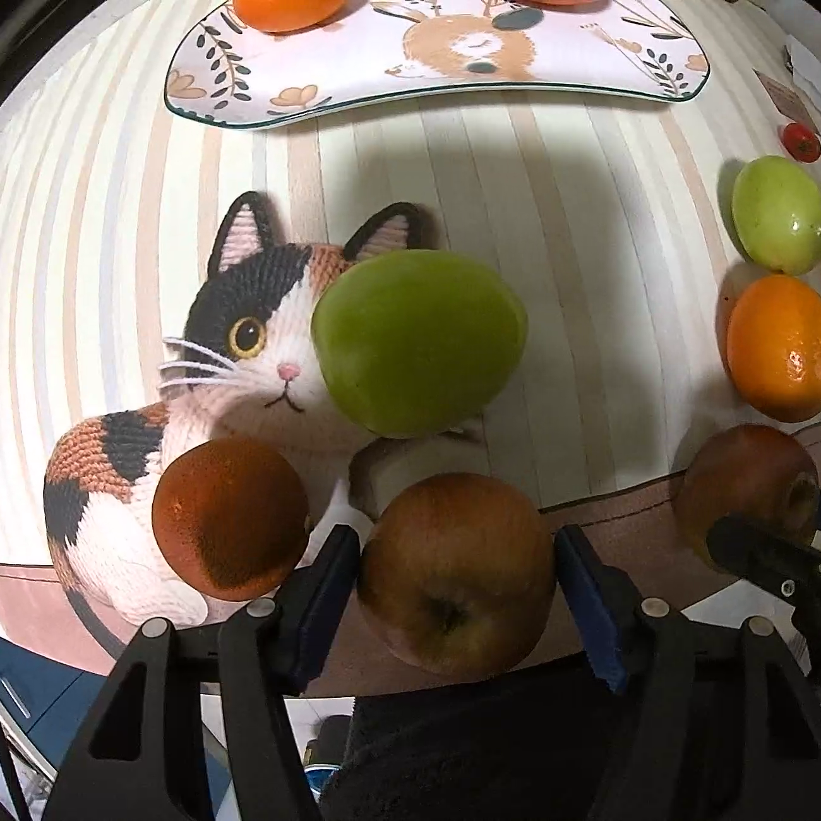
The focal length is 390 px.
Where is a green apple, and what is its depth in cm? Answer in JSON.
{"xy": [419, 341], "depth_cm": 8.9}
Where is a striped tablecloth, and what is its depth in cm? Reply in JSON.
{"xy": [576, 209], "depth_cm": 13.2}
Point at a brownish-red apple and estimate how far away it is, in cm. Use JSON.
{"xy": [456, 575], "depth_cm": 8.6}
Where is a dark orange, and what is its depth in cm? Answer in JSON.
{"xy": [229, 517], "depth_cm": 9.2}
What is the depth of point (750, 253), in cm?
12.6
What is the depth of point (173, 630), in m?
0.06
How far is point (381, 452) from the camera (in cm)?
13.9
